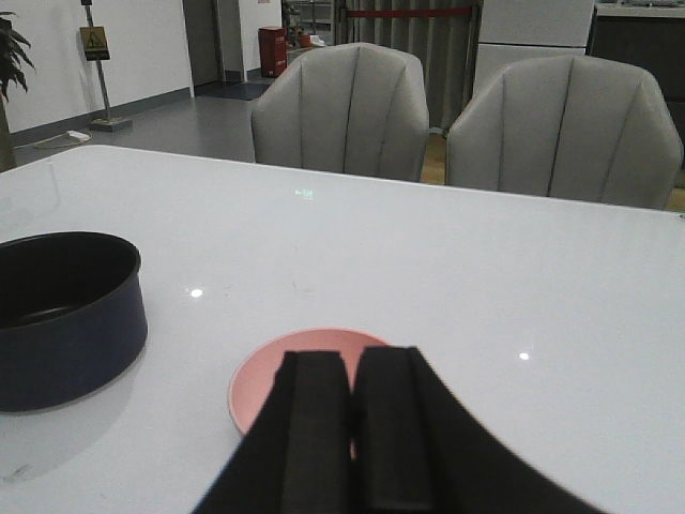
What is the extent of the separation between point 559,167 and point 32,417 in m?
1.160

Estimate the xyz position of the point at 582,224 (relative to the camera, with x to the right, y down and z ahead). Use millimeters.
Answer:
(350, -29, 764)

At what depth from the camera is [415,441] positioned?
0.273ft

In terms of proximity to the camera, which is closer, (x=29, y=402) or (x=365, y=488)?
(x=365, y=488)

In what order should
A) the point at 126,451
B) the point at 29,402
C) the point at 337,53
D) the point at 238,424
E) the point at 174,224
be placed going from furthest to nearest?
1. the point at 337,53
2. the point at 174,224
3. the point at 29,402
4. the point at 126,451
5. the point at 238,424

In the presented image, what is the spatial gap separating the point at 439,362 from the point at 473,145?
0.835 meters

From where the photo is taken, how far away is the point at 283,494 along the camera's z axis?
0.070 meters

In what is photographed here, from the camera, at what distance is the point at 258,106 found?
4.584ft

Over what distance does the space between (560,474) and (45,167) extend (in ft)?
3.232

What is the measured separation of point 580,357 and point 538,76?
91.5 cm

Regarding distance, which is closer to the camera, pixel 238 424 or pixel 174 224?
pixel 238 424

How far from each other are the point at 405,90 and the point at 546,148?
1.199 feet

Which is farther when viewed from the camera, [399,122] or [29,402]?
[399,122]

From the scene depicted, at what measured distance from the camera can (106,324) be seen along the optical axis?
1.412ft

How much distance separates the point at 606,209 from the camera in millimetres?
816

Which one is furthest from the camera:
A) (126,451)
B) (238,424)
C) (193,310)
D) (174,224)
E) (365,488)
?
(174,224)

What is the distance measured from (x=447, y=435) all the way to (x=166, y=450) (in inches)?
14.37

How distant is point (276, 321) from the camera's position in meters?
0.541

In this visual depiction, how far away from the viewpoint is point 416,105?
128.6cm

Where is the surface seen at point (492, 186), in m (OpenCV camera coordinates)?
(0.367, -0.139, 1.267)

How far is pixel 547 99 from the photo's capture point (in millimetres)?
1227

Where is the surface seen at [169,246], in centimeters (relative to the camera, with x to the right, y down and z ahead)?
(-22.4, 0.3, 69.7)

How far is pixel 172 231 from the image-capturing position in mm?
739
